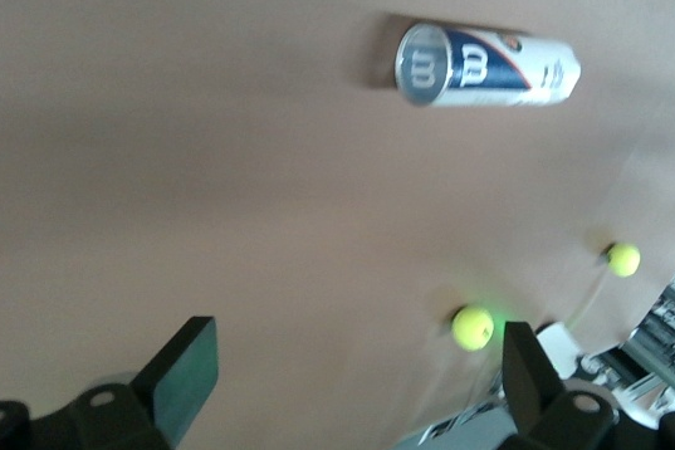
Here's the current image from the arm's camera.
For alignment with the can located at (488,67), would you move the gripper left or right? right
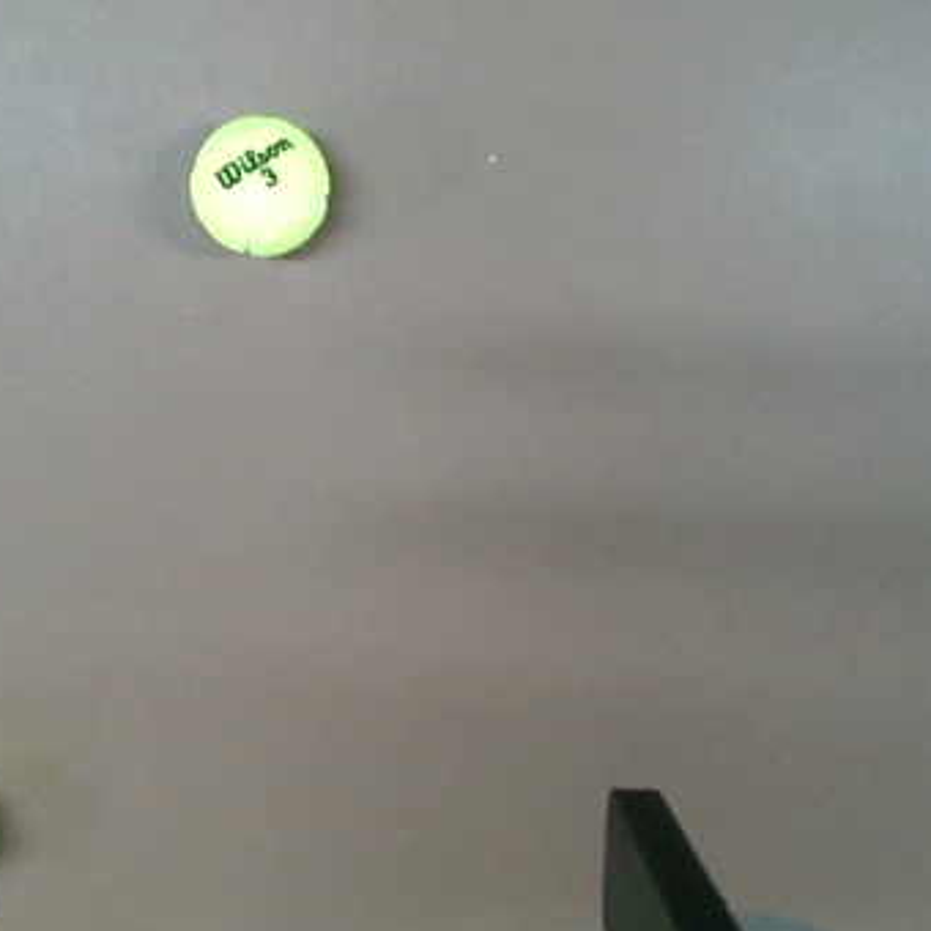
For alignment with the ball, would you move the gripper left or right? left
